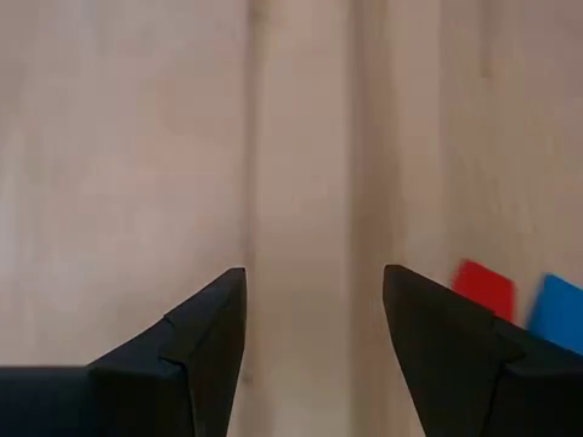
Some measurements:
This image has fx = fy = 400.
Operator: If the gripper swept sideways toward the red block seen at (481, 284), which of its sides, left or right, would the gripper reach first, as seen from the camera?
Options: right | left
Robot: left
Operator: From the camera's perspective, if the gripper moves sideways to knock the blue block seen at (565, 313) aside, is the gripper side farthest from the blue block seen at (565, 313) its left or right?
Options: left | right
Robot: left
Operator: If the blue block seen at (565, 313) gets towed away from the middle of the image, which side goes last, right or left?
Options: left | right
Robot: left
